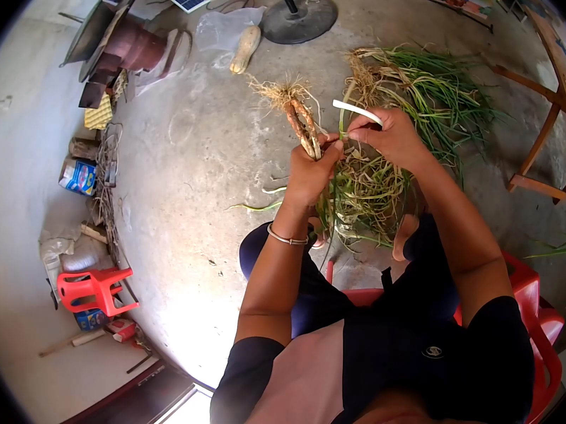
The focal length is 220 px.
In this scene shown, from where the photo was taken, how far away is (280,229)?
1.036 feet

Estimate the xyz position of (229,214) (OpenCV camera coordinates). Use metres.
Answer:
(-0.241, 0.012, 0.970)

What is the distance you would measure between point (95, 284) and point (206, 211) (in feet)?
4.232

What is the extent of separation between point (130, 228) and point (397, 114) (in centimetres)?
168.1

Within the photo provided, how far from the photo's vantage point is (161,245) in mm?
1203

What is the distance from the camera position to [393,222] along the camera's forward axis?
0.728 meters

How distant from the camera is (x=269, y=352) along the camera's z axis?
25.0cm

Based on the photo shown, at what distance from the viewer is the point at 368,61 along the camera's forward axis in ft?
2.291

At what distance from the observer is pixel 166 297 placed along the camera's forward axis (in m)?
1.237

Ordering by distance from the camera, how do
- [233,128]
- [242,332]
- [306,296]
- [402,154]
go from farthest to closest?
[233,128] > [306,296] > [242,332] > [402,154]

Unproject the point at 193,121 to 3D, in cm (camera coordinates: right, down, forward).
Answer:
(-47.5, -47.8, 101.1)

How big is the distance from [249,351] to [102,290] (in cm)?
159.0

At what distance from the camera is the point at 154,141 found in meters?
1.163

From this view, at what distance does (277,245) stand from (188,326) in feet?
4.351

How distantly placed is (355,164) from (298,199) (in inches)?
21.35

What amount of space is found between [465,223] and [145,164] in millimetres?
1563

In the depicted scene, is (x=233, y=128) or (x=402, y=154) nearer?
(x=402, y=154)

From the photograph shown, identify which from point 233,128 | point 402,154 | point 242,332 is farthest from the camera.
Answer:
point 233,128

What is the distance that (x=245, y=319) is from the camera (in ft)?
1.076

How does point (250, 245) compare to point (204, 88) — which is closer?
point (250, 245)

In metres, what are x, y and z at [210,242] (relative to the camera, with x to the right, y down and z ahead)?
(-0.360, 0.152, 1.036)

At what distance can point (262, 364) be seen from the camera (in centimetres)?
21.9

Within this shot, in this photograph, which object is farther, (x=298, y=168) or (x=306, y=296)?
(x=306, y=296)
